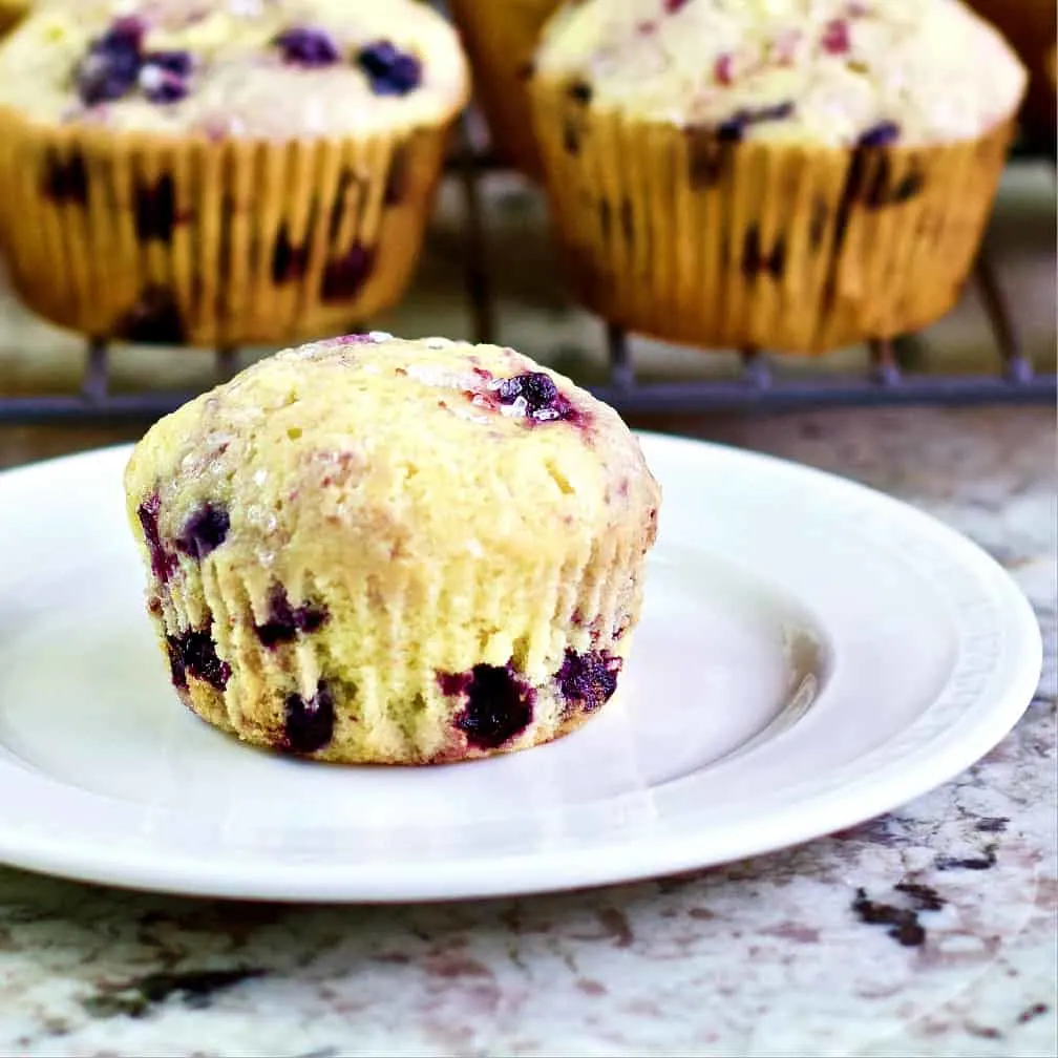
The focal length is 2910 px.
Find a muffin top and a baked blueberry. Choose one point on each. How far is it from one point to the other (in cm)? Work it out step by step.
Muffin top: pixel (387, 460), depth ~ 37.2 cm
Baked blueberry: pixel (490, 703), depth ~ 38.3 cm
Gap in the image plane ~ 3.4 cm
Depth gap = 38.3 - 37.2 = 1.1 cm
Distance = sqrt(gap in the image plane**2 + depth gap**2) = sqrt(3.4**2 + 1.1**2) = 3.6 cm
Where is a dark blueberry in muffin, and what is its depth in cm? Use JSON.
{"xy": [154, 537], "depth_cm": 38.9}
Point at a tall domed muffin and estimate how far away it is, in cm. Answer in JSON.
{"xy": [392, 550], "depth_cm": 37.0}
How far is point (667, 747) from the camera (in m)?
0.387
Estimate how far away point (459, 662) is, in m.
0.381
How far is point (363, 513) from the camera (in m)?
0.370
